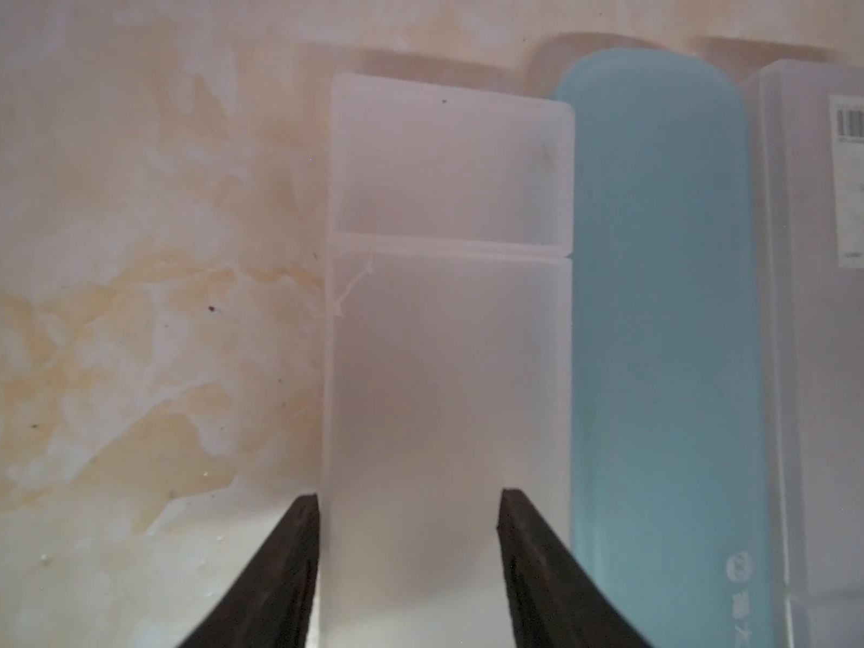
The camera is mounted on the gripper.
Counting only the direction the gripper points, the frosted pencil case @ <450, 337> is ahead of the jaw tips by 0.038 meters.
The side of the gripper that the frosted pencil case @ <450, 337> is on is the right.
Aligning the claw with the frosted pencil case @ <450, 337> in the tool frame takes 0.013 meters right and 0.032 meters up.
